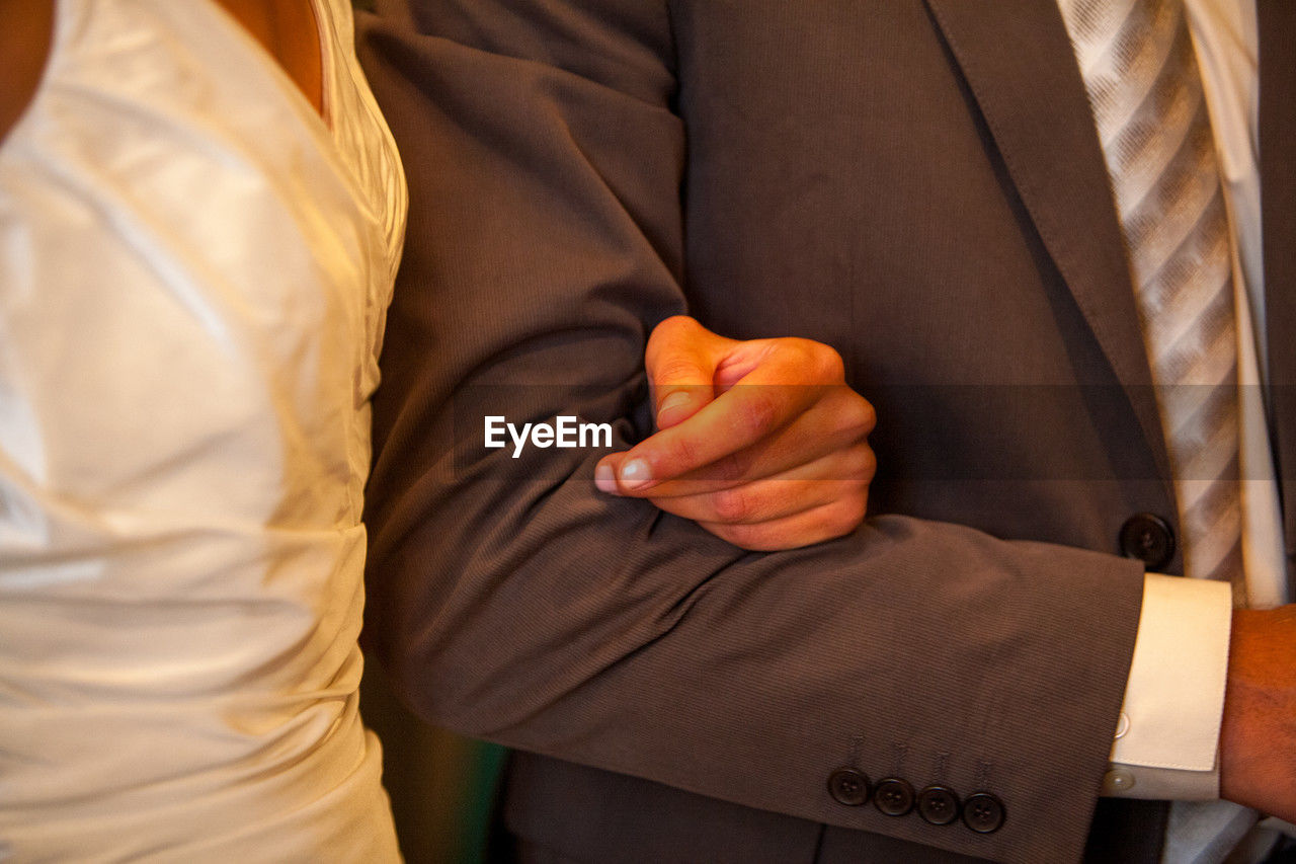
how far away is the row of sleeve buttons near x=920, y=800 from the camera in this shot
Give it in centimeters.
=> 38.3
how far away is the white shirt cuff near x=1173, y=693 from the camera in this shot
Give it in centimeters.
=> 37.9
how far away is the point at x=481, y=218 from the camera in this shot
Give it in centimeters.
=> 40.6
